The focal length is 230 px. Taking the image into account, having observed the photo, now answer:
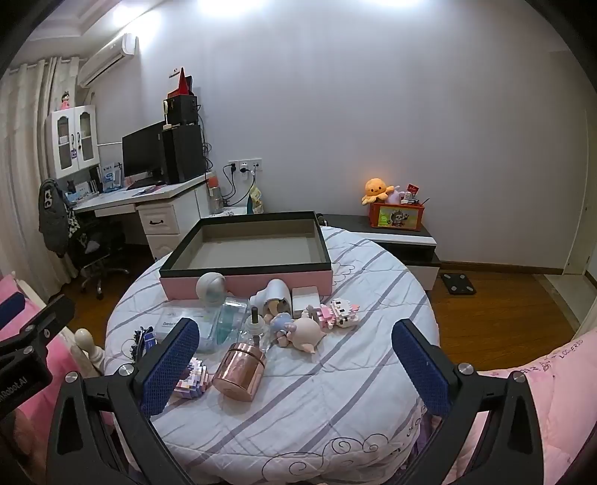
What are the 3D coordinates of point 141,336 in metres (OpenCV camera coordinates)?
(-0.219, 0.116, 0.263)

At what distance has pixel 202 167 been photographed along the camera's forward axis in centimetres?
143.5

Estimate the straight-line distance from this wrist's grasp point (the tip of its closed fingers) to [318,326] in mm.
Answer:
156

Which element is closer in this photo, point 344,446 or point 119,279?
point 344,446

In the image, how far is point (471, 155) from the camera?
3.742ft

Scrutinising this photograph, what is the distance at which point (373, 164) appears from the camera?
1346 mm

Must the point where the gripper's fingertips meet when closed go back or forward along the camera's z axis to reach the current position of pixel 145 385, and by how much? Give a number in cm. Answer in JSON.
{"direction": "back", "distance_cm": 7.5}

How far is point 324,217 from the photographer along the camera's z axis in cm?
149.0

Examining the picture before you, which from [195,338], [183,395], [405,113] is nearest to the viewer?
[195,338]

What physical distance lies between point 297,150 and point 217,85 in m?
0.772

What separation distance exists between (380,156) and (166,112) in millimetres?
1402

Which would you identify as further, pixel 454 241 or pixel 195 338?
pixel 454 241

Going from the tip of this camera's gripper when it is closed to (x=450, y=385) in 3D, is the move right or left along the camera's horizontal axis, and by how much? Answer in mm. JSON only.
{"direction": "right", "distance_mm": 49}

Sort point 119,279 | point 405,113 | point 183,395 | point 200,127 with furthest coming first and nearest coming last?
point 119,279
point 200,127
point 405,113
point 183,395

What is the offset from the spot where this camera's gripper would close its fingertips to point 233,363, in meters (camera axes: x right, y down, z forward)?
(-0.063, 0.073, 0.081)

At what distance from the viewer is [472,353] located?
884mm

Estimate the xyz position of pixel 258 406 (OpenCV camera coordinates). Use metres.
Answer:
(-0.037, 0.156, 0.200)

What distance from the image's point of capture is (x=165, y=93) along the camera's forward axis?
4.122ft

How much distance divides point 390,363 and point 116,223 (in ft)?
7.129

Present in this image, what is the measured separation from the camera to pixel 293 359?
0.255 m

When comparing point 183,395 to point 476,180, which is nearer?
point 183,395

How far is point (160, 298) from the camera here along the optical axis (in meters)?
0.355

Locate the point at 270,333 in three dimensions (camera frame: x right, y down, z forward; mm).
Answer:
(-29, 99, 280)

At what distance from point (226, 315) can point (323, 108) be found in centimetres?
141.2

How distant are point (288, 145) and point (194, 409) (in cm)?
148.5

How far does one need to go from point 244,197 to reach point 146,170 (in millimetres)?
841

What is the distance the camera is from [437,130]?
3.721 ft
